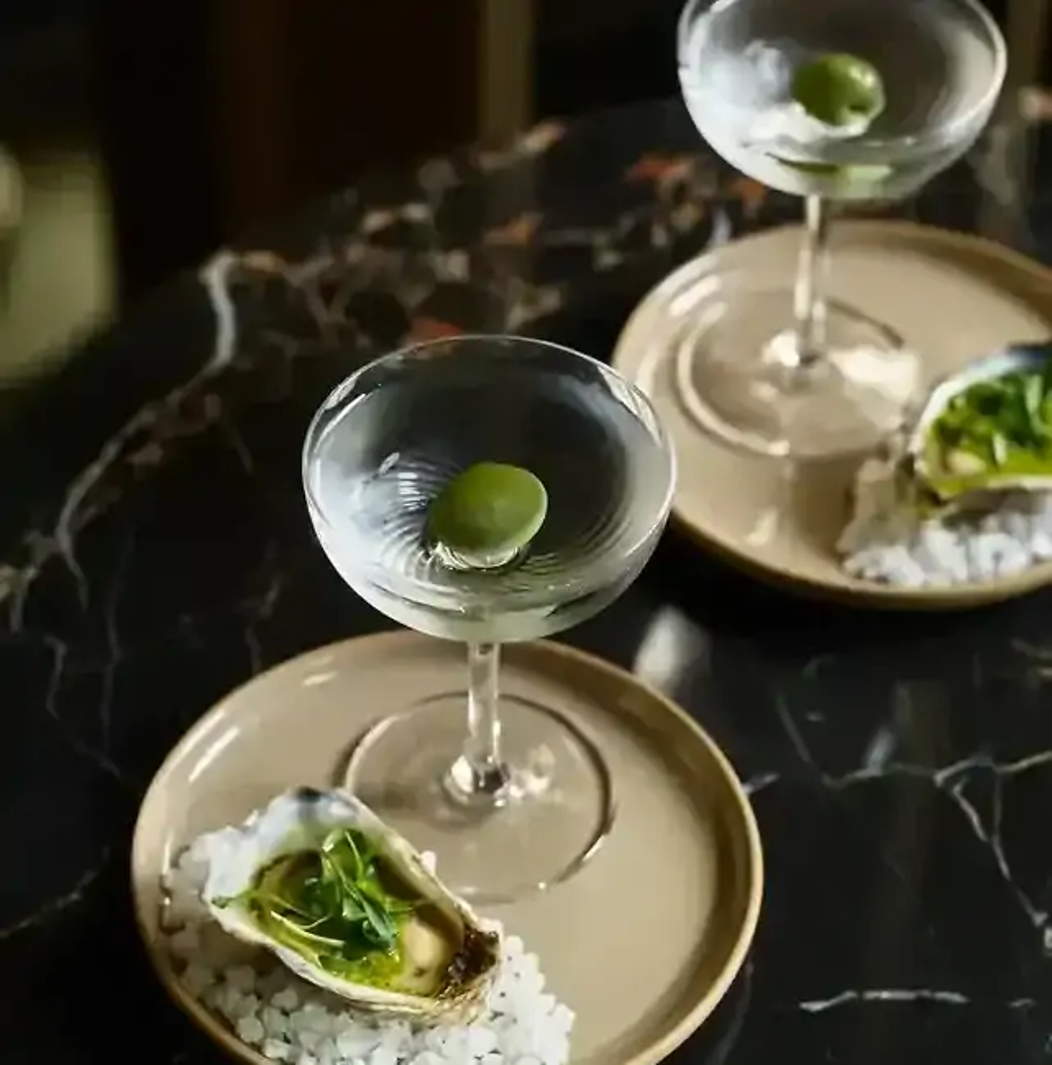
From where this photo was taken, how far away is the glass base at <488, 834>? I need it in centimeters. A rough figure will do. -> 80
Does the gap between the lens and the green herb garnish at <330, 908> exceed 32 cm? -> yep
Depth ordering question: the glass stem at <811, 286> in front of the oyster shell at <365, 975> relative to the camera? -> nope
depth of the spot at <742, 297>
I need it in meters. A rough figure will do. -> 0.97
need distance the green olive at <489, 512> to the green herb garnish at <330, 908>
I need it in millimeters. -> 109
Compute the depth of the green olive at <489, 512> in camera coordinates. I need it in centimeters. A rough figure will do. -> 76
